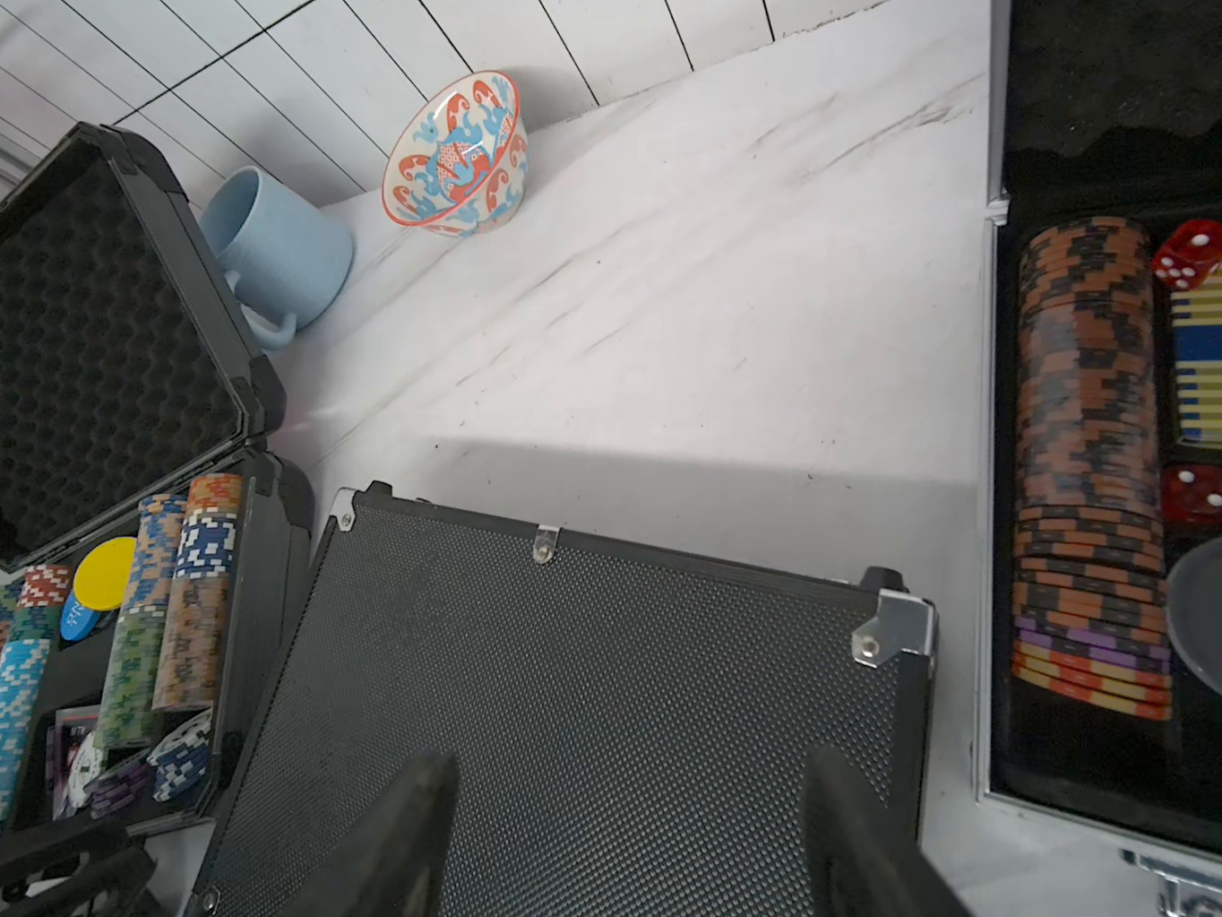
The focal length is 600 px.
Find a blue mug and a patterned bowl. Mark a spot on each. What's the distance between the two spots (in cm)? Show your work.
Blue mug: at (281, 248), depth ≈ 47.9 cm
Patterned bowl: at (460, 155), depth ≈ 45.4 cm
Offset across the image ≈ 16.0 cm
Depth offset = 47.9 - 45.4 = 2.5 cm
Distance = sqrt(offset across the image^2 + depth offset^2) = sqrt(16.0^2 + 2.5^2) = 16.2 cm
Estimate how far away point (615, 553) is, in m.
0.25
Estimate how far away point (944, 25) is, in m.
0.34
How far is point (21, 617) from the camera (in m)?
0.45
